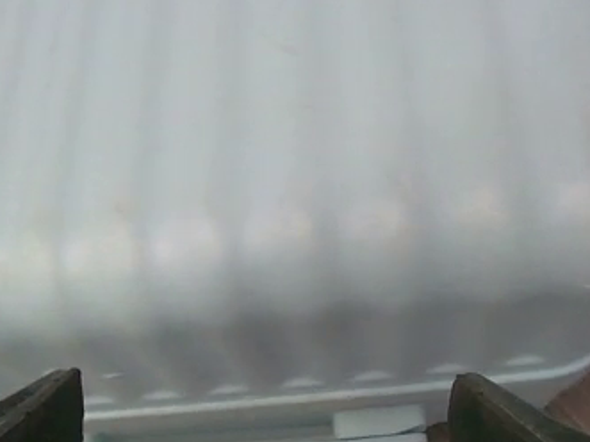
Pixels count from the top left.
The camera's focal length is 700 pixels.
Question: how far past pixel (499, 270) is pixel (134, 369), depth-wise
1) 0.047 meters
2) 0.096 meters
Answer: 1

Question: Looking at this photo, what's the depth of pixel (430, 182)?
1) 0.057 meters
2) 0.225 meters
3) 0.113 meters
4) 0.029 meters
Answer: 2

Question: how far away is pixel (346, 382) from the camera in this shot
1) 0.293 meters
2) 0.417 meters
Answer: 1

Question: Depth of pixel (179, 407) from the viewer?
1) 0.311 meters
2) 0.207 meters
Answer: 1

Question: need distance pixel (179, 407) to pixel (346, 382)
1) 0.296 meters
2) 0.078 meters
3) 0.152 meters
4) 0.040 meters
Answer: 2

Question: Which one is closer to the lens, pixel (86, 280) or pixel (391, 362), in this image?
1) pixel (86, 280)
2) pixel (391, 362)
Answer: 1

